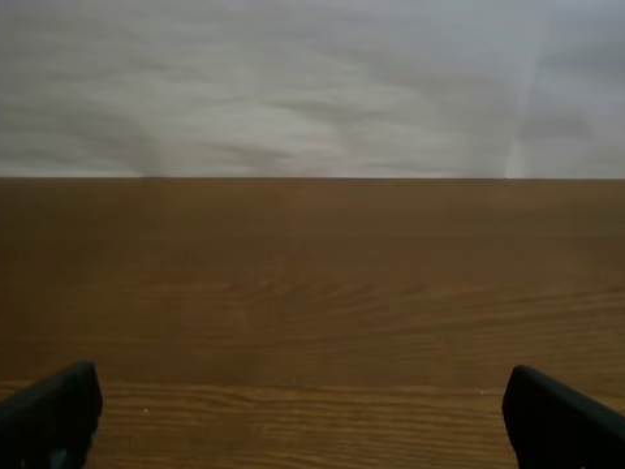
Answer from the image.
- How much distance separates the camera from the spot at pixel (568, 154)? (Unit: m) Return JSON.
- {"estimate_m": 0.614}
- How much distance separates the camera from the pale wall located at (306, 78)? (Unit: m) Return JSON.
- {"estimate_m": 0.565}
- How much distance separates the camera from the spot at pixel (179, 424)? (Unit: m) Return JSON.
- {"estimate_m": 0.280}
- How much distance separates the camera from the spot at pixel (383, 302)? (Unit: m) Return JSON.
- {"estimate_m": 0.391}
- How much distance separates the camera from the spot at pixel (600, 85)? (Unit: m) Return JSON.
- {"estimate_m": 0.564}
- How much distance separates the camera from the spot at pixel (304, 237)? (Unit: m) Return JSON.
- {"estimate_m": 0.489}
